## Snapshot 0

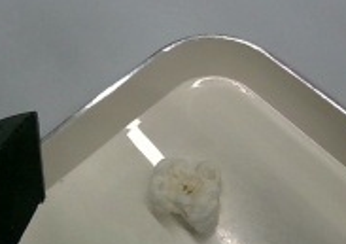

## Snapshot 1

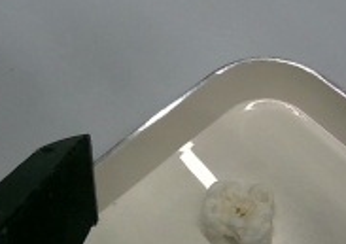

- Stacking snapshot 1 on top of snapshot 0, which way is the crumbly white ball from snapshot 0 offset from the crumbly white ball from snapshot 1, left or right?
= left
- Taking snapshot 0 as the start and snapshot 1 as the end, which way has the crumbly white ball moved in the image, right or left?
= right
